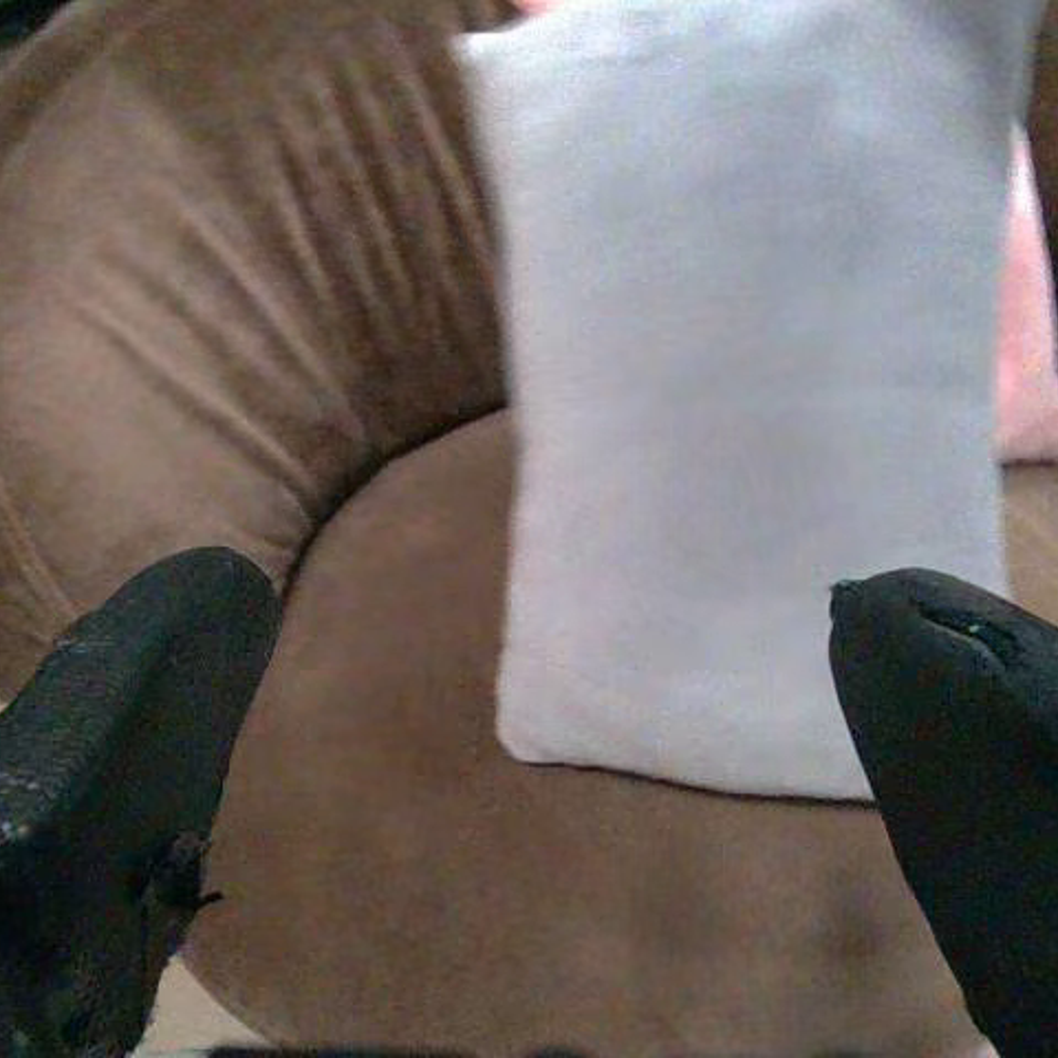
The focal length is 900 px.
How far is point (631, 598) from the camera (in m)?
0.46
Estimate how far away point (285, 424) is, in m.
0.65
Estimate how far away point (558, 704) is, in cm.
48.5
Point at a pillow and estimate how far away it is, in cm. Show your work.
Location: (750, 197)
Endpoints: (514, 400), (992, 400)
Apparent size = 992 − 514 = 478 px
True size ≈ 22.5 cm
Distance = focal length × true size ÷ apparent size = 900 × 22.5 ÷ 478 = 42.4 cm
